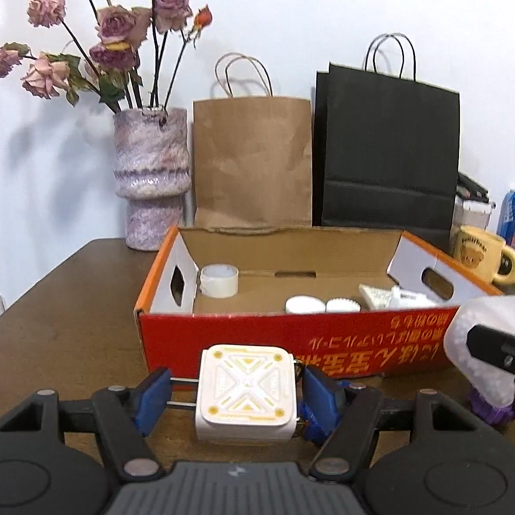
Operator: Estimate the true distance between the black paper bag seen at (391, 131) and the tape roll seen at (219, 279). (in inches) Write numbers in words.
Robot: Fifteen inches.
Operator: Any idea how wide the tape roll seen at (219, 279) is, in inches? Write numbers in words.
Robot: Two inches.
Operator: Of the two, the tape roll seen at (219, 279) and the box seen at (326, 263), which one is farther back?
Robot: The box.
